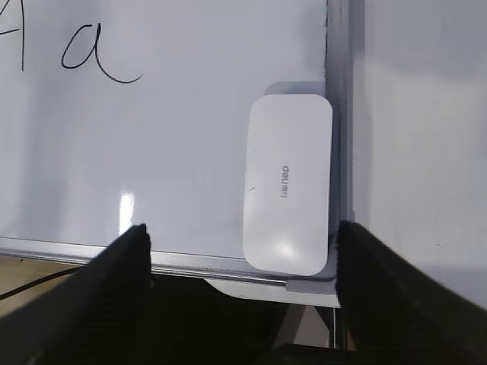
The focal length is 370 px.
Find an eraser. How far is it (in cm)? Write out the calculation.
Position in the image: (289, 182)
Edge pixels: (283, 273), (291, 94)
Size in the image = √((291 − 283)² + (273 − 94)²) = 179 px
True size ≈ 13.2 cm
Depth = focal length × true size ÷ size in the image = 370 × 13.2 ÷ 179 = 27.3 cm
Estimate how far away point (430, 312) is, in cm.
7.2
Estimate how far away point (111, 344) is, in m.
0.087
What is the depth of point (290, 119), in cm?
27.6
